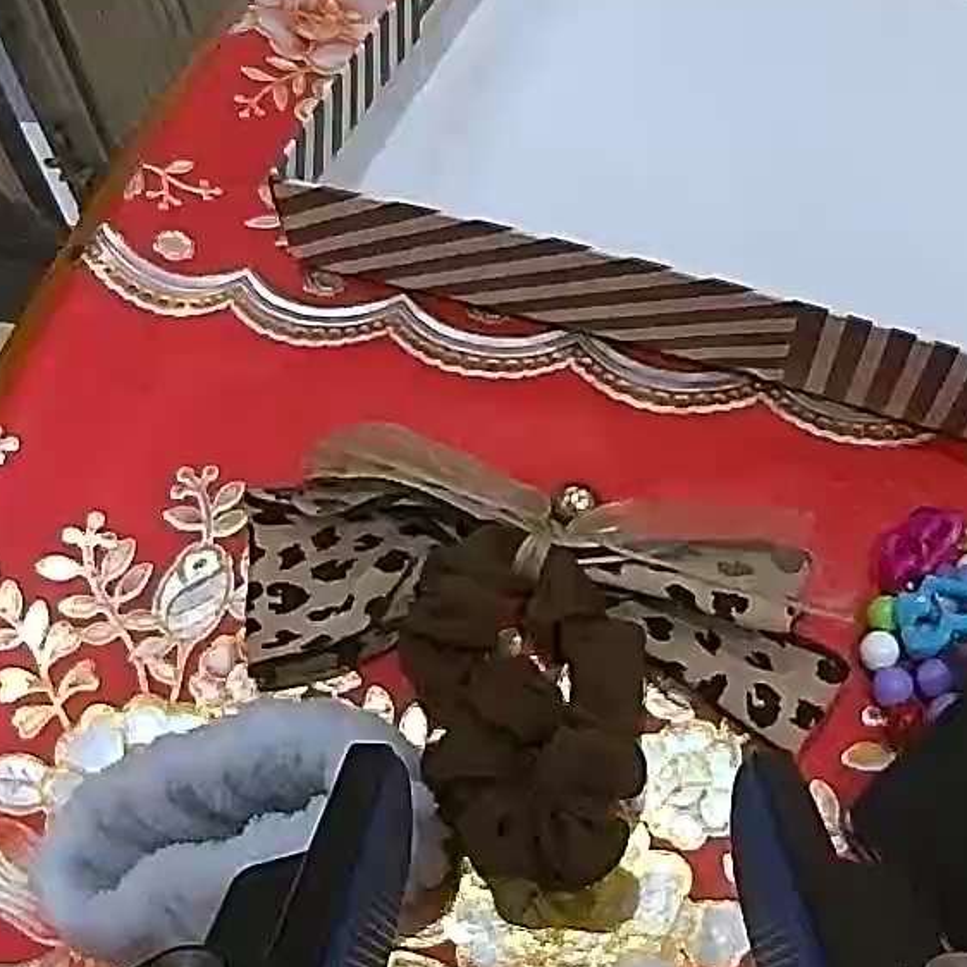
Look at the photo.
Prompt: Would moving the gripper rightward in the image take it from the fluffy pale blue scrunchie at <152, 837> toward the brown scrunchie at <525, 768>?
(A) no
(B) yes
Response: (B)

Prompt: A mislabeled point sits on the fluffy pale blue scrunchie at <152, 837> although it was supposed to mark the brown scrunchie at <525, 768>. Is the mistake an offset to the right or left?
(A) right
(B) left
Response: (B)

